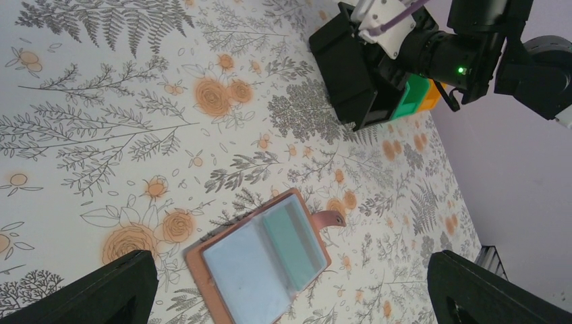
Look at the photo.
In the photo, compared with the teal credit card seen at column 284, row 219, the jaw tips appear lower.
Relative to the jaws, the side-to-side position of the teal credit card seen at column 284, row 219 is 0.7 centimetres to the left.
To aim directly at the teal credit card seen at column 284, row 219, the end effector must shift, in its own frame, down.
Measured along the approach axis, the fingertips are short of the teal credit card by 19.7 centimetres.
